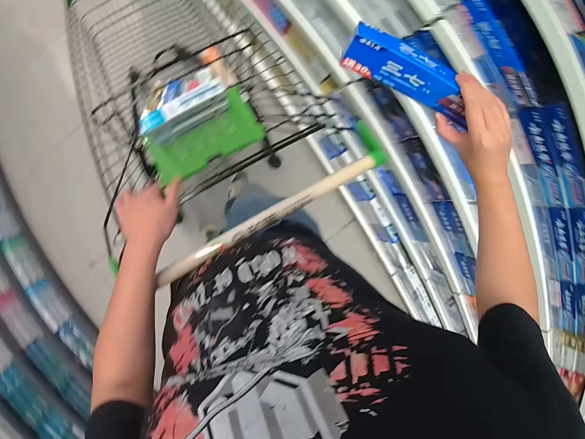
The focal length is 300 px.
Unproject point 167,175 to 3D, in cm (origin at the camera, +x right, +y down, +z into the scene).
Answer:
(-28.2, -10.1, 64.2)

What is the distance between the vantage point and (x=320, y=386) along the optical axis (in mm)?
211

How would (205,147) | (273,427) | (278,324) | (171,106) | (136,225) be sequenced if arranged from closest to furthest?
1. (273,427)
2. (278,324)
3. (136,225)
4. (171,106)
5. (205,147)

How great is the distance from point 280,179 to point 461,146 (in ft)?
3.243

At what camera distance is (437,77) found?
1.038ft

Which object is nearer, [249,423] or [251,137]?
[249,423]

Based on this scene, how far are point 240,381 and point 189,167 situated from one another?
0.533 meters

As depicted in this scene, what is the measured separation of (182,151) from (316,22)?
0.570 meters

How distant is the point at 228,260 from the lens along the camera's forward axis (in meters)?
0.389

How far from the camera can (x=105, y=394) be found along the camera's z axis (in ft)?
0.936

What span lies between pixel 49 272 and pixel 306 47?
4.793 feet

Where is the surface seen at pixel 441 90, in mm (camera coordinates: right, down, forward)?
(194, -167, 334)

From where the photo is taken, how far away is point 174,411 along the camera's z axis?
20.2cm

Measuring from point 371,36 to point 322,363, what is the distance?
1.153 ft

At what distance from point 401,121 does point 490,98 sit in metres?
0.517

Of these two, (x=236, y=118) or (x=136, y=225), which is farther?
(x=236, y=118)

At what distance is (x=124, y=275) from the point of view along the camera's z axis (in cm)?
38.4

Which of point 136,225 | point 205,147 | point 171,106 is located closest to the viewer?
point 136,225

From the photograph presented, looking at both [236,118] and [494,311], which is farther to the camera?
[236,118]

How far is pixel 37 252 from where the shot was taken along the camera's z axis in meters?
1.036

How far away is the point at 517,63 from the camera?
0.370 m

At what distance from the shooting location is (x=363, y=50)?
318 mm

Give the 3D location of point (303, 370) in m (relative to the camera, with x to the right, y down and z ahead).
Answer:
(0.009, 0.124, 0.227)
